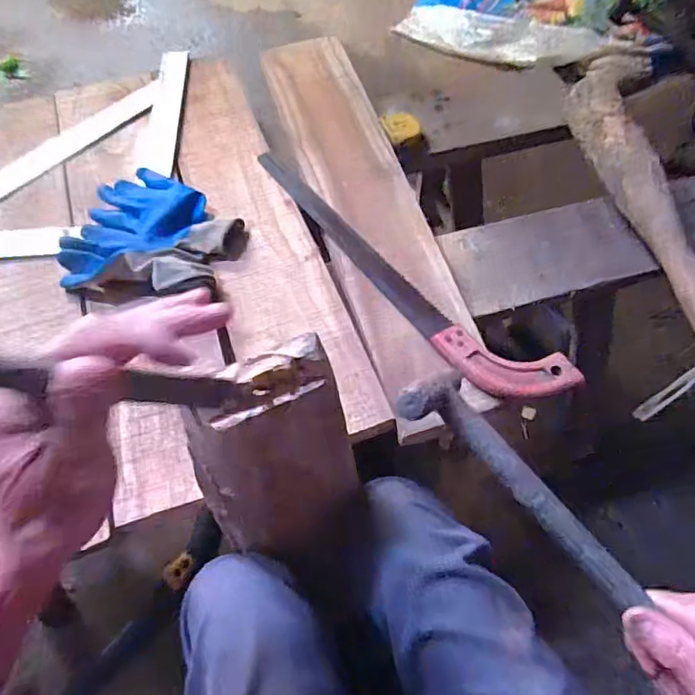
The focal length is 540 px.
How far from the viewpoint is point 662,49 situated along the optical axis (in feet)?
5.35

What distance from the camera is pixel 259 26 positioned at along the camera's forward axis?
71.11 inches

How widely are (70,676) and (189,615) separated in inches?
23.25

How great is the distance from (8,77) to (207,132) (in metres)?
1.43

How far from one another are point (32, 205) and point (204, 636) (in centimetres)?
57.2

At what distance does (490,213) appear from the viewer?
909mm

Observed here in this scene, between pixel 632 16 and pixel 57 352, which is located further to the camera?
pixel 632 16

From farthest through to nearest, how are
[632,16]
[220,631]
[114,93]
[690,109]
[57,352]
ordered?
[632,16] → [690,109] → [114,93] → [220,631] → [57,352]

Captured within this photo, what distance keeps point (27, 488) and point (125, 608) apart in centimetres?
84.4

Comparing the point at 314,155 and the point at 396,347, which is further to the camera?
the point at 314,155

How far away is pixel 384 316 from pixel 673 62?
5.697ft

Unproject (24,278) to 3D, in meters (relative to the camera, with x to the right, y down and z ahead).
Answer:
(-0.391, -0.084, 0.653)

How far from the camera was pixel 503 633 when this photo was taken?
0.47 meters

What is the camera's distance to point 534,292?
0.66 metres

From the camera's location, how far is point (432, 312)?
60.1 cm

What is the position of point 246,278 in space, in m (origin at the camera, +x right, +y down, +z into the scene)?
(-0.119, -0.082, 0.635)

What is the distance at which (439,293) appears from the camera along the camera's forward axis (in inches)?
24.47

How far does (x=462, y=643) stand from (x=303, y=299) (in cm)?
37.9

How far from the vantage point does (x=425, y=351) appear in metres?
0.58

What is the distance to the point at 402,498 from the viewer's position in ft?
1.75

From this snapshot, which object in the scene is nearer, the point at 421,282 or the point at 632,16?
the point at 421,282

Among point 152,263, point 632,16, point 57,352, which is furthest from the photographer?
point 632,16

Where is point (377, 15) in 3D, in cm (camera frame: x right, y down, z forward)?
(12.1, -132.0, 213.4)
